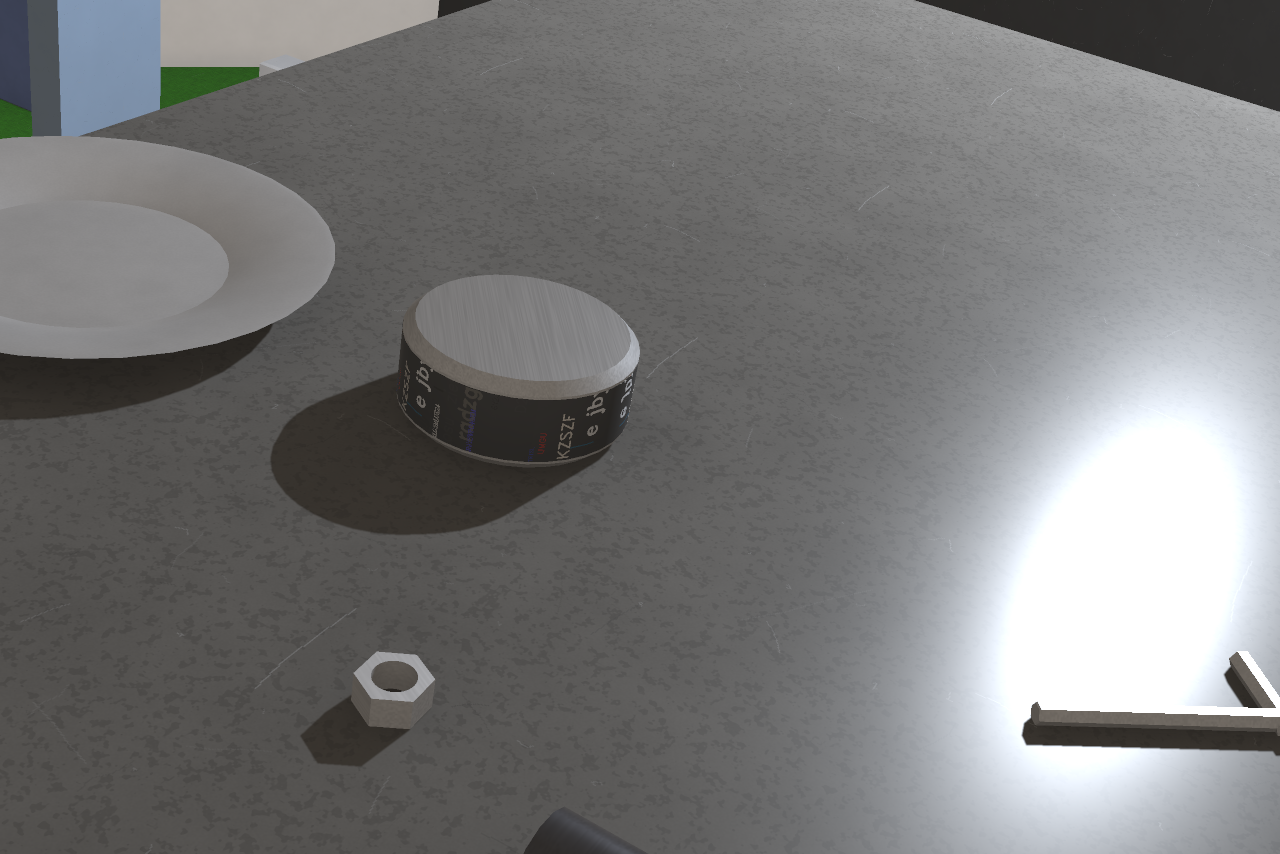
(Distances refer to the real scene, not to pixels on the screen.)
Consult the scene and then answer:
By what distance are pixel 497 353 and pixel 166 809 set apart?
0.665 ft

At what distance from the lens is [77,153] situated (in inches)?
26.20

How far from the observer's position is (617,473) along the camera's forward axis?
54.8 centimetres

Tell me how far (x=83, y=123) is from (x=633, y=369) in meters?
1.45

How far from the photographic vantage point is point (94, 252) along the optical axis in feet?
2.01

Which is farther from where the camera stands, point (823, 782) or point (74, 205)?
point (74, 205)

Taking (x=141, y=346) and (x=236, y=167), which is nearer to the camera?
(x=141, y=346)

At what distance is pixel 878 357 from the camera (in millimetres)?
657

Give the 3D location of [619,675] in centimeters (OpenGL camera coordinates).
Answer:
(-0.6, -7.3, -45.8)

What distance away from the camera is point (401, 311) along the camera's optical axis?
62.2 centimetres

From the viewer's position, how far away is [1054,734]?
0.47 metres

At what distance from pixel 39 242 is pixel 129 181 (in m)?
0.06

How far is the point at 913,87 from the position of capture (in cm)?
97.5

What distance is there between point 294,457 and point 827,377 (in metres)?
0.22

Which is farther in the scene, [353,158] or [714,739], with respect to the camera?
[353,158]

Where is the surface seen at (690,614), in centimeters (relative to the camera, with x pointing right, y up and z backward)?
(1.6, -5.8, -48.8)

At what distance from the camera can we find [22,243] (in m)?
0.61
